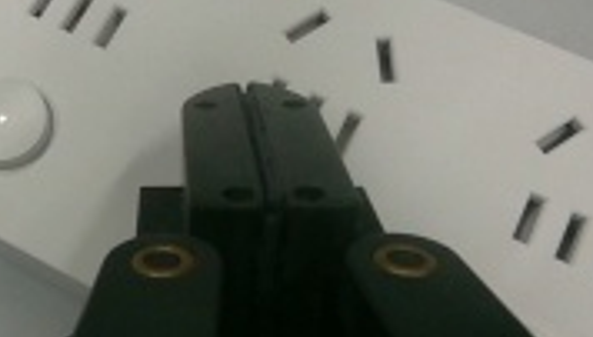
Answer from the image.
Question: Distance between pixel (34, 281) and pixel (18, 81) please
I need it in centimeters. Answer in JSON.
Answer: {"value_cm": 4.2}

Question: What's the distance to pixel (124, 215) from the camera position? I need it in centimeters. Answer in JSON.
Answer: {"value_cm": 10.9}

Question: I'd like the distance from the camera to pixel (464, 45). I need it in centimeters. Answer in JSON.
Answer: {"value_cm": 12.0}

Question: Which is farther away in this picture, pixel (34, 281) or pixel (18, 81)? Answer in JSON.
Answer: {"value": "pixel (34, 281)"}

Question: How far apart are pixel (201, 271) and pixel (464, 45) in real space, point to point? I need it in centimeters. Answer in JSON.
Answer: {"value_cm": 6.7}

Question: Find the difference in distance from the camera, pixel (294, 85) versus pixel (201, 271). I need it in centimeters. Answer in JSON.
Answer: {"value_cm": 4.5}

